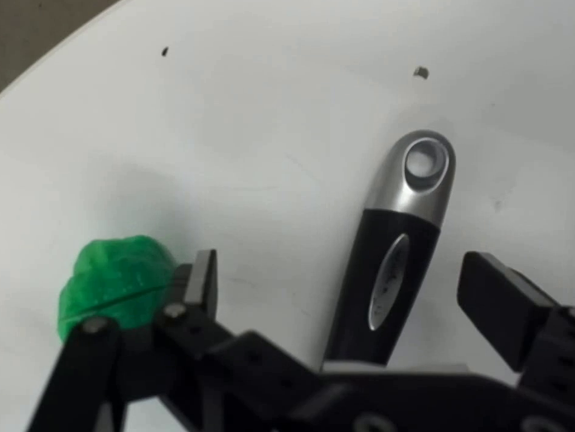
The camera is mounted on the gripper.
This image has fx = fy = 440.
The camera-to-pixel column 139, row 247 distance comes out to 18 centimeters.
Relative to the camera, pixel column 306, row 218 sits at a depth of 19 centimeters.
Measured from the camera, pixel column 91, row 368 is 9 centimeters away.
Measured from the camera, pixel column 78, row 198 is 20 centimeters away.
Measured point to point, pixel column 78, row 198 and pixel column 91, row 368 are 13 centimeters apart.
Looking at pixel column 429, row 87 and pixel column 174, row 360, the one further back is pixel column 429, row 87.
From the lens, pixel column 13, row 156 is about 20 centimeters away.
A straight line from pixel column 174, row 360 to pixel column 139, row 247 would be 8 centimeters long.
